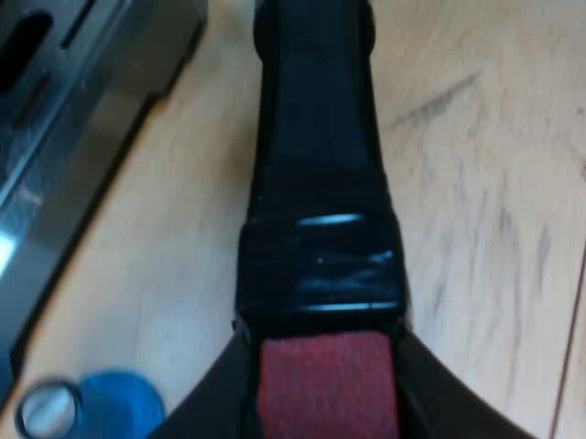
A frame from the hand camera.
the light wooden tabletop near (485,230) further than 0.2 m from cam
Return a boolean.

True

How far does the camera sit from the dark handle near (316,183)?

The depth is 0.09 m.

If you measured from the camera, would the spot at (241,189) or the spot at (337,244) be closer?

The spot at (337,244) is the nearer one.

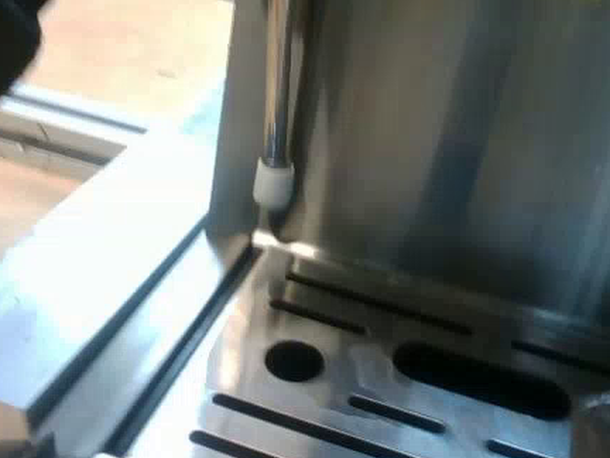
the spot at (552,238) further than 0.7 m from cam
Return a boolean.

False

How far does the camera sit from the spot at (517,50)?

The depth is 0.26 m.

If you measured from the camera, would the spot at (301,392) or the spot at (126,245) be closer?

The spot at (301,392) is the nearer one.

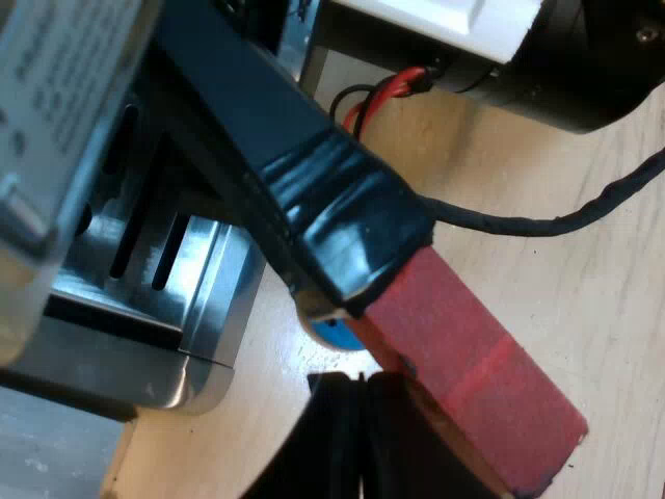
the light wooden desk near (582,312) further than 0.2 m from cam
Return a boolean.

True

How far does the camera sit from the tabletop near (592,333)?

The depth is 0.34 m.

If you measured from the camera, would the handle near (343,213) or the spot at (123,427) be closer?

The handle near (343,213) is the nearer one.

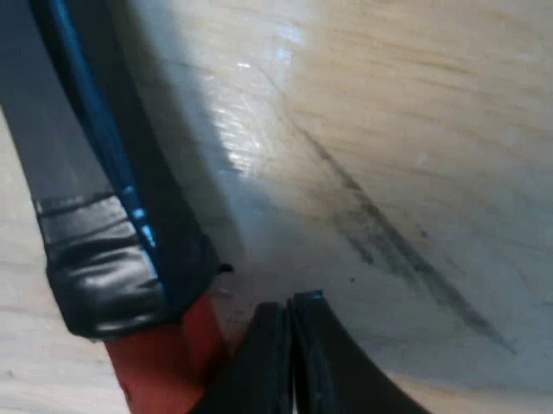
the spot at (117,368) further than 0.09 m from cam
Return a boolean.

True

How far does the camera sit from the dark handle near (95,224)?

The depth is 0.10 m.

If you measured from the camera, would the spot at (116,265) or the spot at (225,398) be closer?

The spot at (225,398) is the nearer one.

